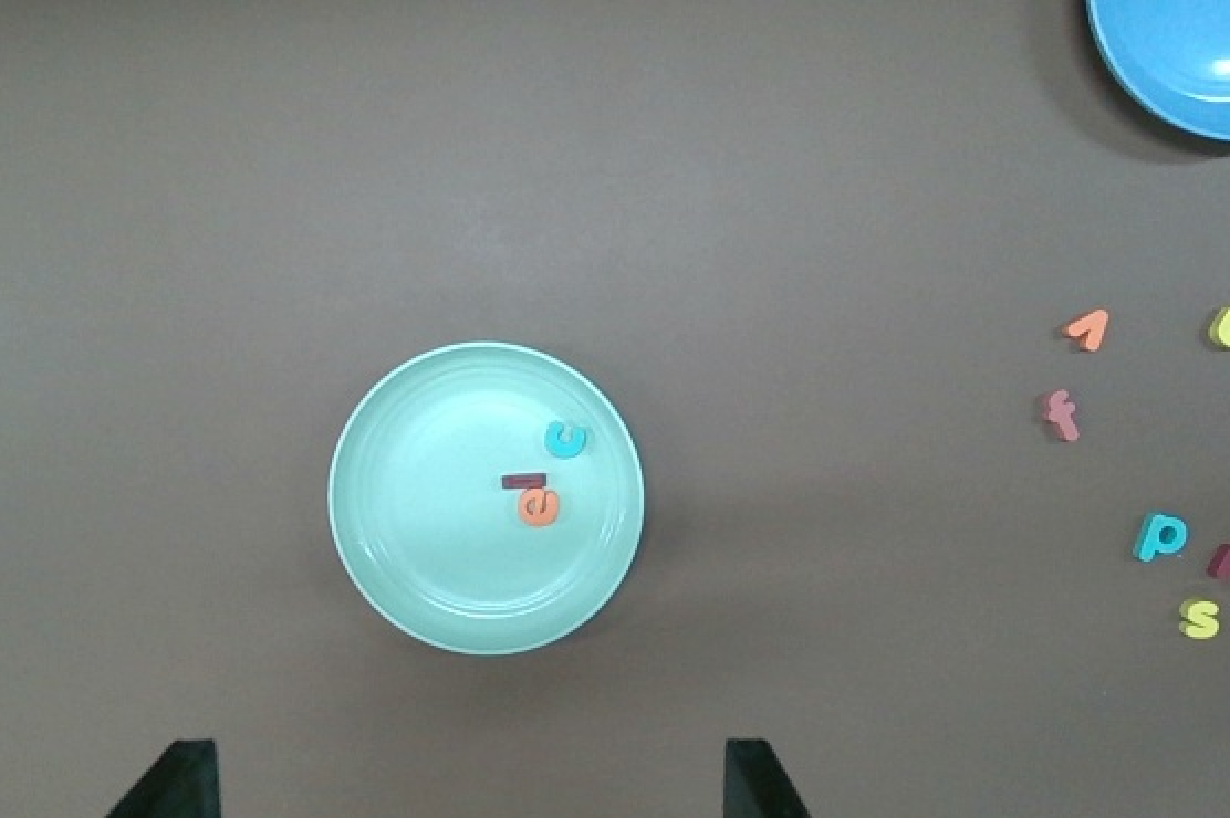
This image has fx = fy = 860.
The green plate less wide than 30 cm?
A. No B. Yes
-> B
